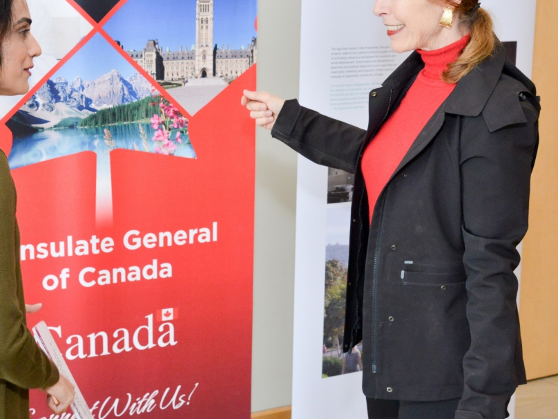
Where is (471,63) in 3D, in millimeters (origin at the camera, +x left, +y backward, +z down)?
(-392, -1630, -299)

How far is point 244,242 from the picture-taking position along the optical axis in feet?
8.23

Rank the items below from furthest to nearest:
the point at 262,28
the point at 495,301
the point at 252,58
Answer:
the point at 262,28 → the point at 252,58 → the point at 495,301

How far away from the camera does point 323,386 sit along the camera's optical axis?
249 cm

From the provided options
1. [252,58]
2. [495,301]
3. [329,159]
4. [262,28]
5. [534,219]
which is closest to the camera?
[495,301]

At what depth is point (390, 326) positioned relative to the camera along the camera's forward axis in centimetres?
170

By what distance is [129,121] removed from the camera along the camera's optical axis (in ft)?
7.45

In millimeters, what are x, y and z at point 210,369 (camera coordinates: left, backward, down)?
(219, -2538, 513)

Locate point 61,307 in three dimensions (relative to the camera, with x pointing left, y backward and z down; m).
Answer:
(0.63, -2.25, 0.28)

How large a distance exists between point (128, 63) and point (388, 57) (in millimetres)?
801

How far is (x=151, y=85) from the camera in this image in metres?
2.29

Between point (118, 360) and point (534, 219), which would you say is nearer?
point (118, 360)

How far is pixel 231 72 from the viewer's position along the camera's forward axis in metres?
2.40

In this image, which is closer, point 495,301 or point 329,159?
point 495,301

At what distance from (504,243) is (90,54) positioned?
4.16ft

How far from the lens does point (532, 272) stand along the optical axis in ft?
12.6

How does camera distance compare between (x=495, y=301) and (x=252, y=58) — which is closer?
(x=495, y=301)

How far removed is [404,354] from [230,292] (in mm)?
933

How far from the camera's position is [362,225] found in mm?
1842

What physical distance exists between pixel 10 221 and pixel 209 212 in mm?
1185

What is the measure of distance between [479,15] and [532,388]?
8.84ft

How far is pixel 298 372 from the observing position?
2449mm

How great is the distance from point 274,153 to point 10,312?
1.90 m
